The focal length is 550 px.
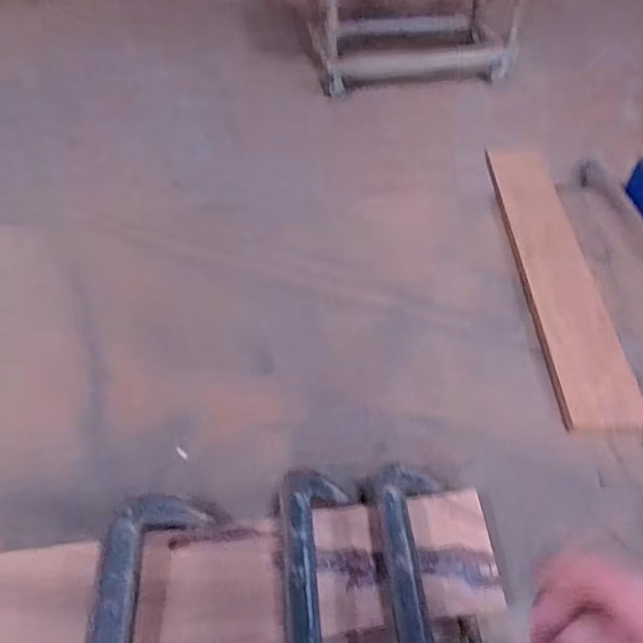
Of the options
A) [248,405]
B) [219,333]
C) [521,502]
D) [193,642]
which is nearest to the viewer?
[193,642]

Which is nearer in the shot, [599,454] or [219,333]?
[599,454]

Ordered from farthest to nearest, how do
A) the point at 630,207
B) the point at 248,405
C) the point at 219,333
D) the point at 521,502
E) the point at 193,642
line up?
the point at 630,207 > the point at 219,333 > the point at 248,405 > the point at 521,502 > the point at 193,642

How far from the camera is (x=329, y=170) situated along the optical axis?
2842 mm

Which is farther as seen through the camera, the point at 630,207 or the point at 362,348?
the point at 630,207

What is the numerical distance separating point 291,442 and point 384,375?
0.165m

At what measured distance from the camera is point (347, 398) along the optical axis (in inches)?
30.69

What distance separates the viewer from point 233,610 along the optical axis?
0.572m

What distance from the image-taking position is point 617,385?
753 millimetres

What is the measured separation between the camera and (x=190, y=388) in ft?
2.646

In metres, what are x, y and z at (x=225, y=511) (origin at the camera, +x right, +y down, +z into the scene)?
(-0.112, 0.235, 0.673)

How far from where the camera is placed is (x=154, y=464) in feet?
2.378

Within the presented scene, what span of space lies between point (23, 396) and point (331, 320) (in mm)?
445

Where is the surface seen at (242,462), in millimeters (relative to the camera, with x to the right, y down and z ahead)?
(-98, 187, 726)

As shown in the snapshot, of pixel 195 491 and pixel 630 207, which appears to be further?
pixel 630 207

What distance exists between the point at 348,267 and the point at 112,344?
0.381 meters

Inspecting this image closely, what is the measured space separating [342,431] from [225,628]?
281 millimetres

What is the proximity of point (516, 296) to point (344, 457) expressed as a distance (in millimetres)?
426

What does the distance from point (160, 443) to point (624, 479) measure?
616mm

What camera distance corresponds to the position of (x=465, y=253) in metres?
1.006

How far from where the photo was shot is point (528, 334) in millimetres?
849

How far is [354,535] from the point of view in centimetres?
61.2

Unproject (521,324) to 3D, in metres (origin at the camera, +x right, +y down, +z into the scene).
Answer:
(0.334, 0.007, 0.868)
